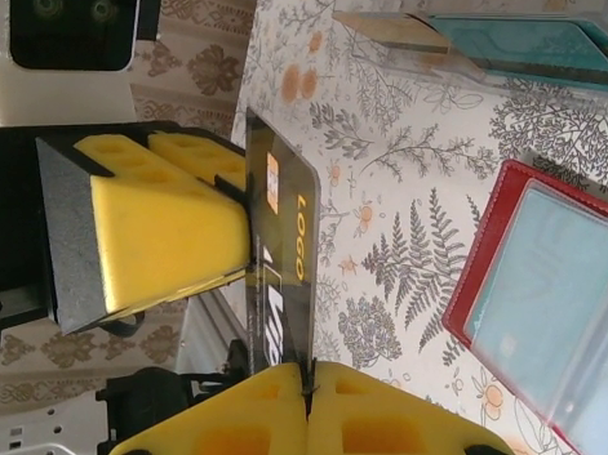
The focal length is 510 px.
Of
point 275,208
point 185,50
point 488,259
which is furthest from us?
point 185,50

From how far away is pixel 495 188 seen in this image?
261 mm

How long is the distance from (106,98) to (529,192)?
0.19 metres

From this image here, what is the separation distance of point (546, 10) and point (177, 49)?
50.4cm

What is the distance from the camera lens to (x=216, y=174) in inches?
5.44

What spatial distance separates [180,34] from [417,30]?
0.45m

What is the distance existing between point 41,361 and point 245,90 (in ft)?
1.55

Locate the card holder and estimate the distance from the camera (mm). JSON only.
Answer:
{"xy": [581, 300], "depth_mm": 219}

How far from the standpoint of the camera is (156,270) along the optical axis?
12.4 cm

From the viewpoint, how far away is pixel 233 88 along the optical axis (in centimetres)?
69.3

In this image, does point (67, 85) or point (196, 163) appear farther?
point (67, 85)

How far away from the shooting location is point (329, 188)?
42.4cm

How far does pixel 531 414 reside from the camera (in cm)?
24.9

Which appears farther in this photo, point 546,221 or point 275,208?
point 546,221

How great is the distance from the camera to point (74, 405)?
1.381 ft

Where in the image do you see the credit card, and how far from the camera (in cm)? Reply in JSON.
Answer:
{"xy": [287, 262], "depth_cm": 9.2}

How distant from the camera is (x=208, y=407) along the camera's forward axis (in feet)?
0.24

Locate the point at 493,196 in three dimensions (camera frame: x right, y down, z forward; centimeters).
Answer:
(9.9, -1.6, 26.2)

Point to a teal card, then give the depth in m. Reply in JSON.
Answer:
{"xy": [516, 43], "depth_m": 0.218}

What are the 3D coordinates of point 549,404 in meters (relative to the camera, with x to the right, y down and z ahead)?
(0.110, 0.079, 0.231)
